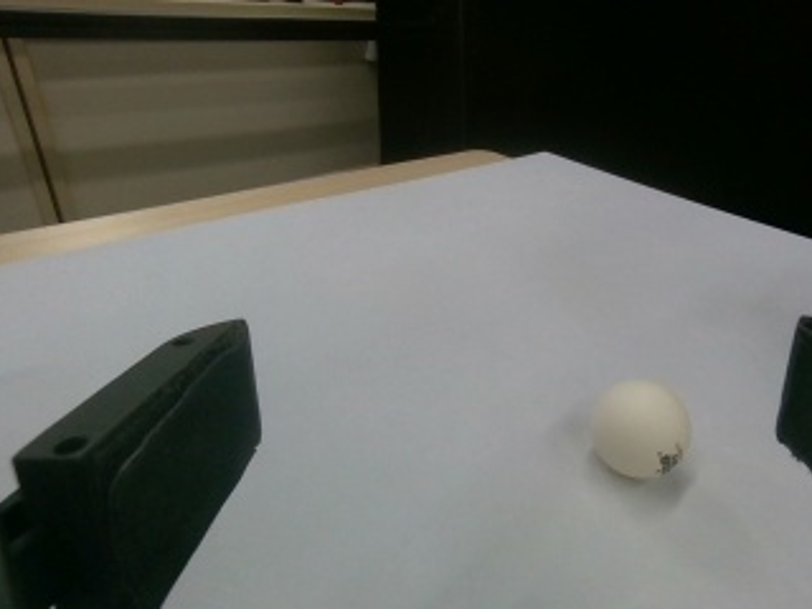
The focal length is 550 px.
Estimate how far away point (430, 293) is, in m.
0.35
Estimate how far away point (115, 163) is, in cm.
131.6
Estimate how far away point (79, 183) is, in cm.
128.0
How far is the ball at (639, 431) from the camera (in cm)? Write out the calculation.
True size ~ 3.8 cm
Edge pixels: (592, 431), (691, 431)
Size in pixels = 691 - 592 = 99 px
Depth = focal length * true size / size in pixels = 550 * 3.8 / 99 = 21.1 cm
